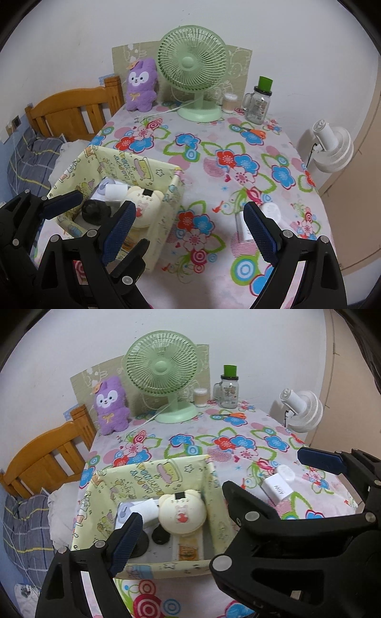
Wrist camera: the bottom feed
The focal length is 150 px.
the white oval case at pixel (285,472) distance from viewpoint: 27.8 cm
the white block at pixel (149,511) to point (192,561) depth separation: 10.6 cm
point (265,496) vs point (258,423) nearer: Point (265,496)
